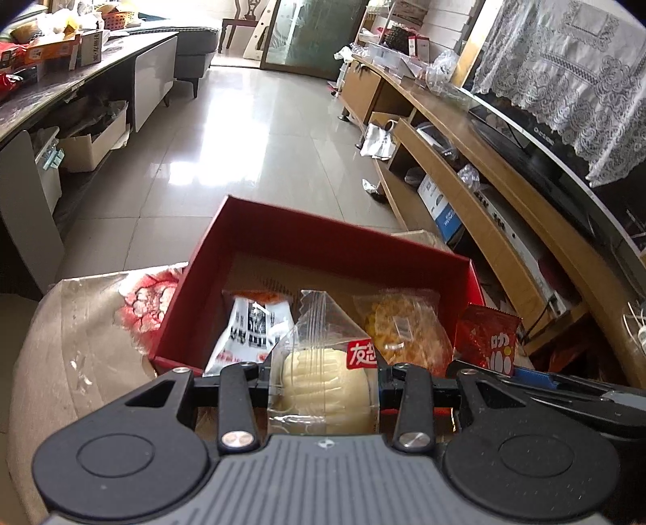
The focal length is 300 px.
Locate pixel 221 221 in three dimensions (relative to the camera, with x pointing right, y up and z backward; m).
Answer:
(-0.098, 0.055, -0.268)

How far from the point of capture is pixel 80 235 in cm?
56.8

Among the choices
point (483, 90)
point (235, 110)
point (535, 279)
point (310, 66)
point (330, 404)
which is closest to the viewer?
point (330, 404)

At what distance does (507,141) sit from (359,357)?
94.6 centimetres

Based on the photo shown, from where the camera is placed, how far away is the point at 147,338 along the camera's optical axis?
0.234 m

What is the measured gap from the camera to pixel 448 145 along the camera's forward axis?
0.665 m

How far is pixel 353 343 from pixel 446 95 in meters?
1.117

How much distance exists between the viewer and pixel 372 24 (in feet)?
4.670

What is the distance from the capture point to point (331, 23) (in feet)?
6.057

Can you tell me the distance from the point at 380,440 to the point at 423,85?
3.902 ft

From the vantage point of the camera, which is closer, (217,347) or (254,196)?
(217,347)

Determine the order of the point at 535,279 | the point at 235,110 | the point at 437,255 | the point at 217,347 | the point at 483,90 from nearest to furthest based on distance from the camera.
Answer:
1. the point at 217,347
2. the point at 437,255
3. the point at 535,279
4. the point at 483,90
5. the point at 235,110

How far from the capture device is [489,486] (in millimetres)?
41

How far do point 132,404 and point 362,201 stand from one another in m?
0.971

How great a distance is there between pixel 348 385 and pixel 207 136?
119.5cm

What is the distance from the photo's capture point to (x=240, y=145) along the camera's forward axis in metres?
1.028

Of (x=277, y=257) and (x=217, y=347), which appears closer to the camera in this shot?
(x=217, y=347)

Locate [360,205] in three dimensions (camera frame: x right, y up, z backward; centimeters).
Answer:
(11.1, 24.2, -95.2)

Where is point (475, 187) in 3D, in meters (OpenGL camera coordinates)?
(0.309, 0.193, -0.549)

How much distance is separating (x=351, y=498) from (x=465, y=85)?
1.066 metres

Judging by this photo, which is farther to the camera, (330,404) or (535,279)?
(535,279)

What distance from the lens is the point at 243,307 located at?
0.233 m

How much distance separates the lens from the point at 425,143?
2.210ft
